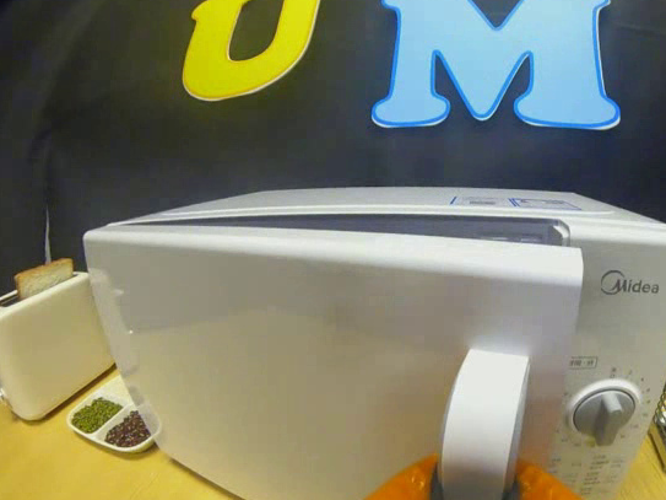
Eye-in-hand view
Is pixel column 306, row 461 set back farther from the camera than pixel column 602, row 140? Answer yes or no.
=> No.
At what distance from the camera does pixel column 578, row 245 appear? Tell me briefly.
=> The z-distance from the camera to pixel column 578, row 245 is 149mm.
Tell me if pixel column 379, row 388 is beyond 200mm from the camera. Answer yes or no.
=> No.
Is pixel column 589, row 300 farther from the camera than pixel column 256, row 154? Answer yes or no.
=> No.
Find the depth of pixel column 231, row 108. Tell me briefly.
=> From where the picture was taken, pixel column 231, row 108 is about 652mm away.
